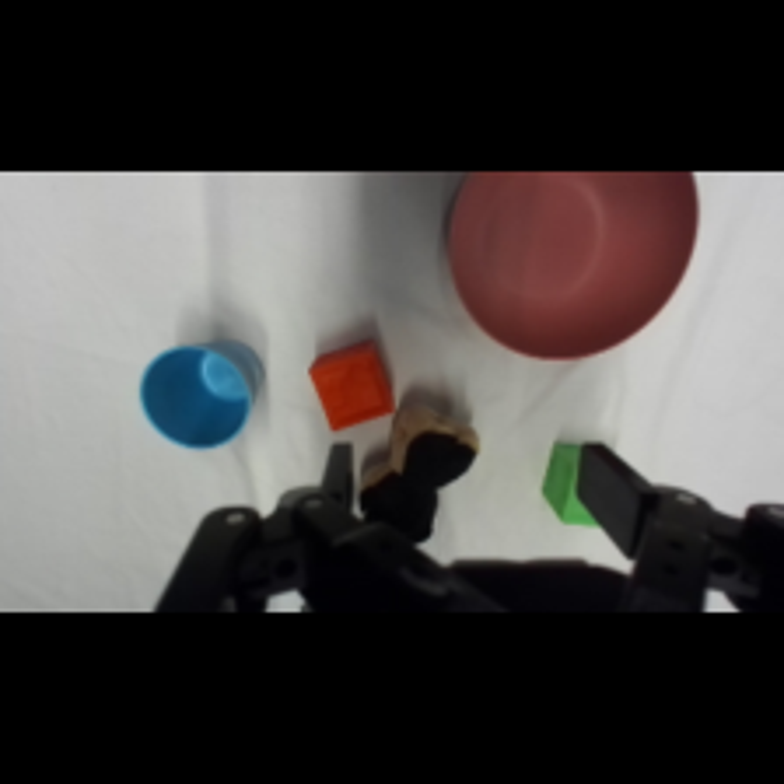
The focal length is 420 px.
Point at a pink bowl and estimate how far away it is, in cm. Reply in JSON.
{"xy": [572, 260], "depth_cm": 36.0}
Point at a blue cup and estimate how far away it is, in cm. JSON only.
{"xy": [197, 393], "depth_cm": 37.0}
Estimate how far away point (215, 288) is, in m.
0.36
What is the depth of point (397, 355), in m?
0.38
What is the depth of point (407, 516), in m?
0.36
